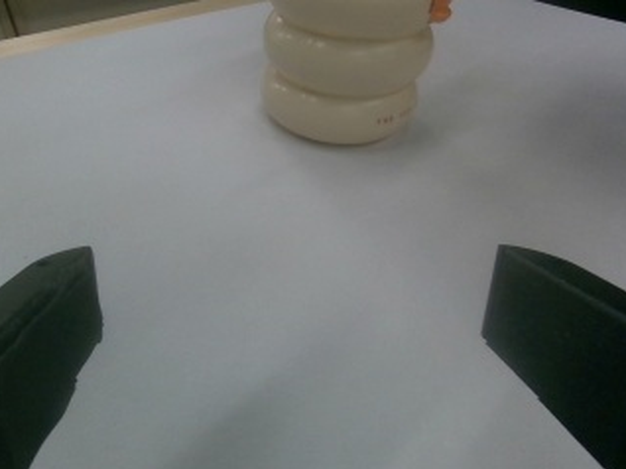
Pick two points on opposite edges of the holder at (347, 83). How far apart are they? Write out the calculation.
Actual span ~ 9.2 cm
Opposite edges: (266, 72), (422, 72)
Span in pixels = 422 - 266 = 156 px
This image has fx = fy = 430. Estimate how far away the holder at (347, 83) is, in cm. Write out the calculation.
Depth = focal length * actual span / span in pixels = 430 * 9.2 / 156 = 25.4 cm
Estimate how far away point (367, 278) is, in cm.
19.5
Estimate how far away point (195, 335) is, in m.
0.172
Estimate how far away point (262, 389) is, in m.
0.157
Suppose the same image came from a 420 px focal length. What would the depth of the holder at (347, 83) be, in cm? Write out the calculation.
Depth = focal length * actual span / span in pixels = 420 * 9.2 / 156 = 24.8 cm
